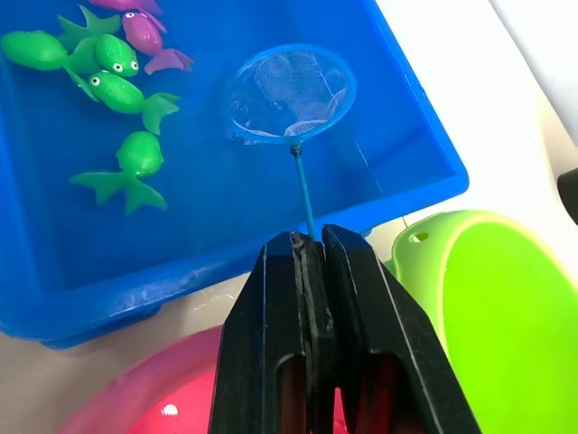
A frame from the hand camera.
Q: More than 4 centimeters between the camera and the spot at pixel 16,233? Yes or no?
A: Yes.
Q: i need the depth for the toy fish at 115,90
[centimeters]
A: Its depth is about 16.6 centimeters.
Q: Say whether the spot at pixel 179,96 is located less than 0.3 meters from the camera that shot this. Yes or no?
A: Yes.
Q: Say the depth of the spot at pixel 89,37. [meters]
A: 0.179 meters from the camera.
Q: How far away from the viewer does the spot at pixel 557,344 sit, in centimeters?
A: That's 17.4 centimeters.
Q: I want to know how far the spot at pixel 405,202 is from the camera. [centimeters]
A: I'd estimate 16.4 centimeters.
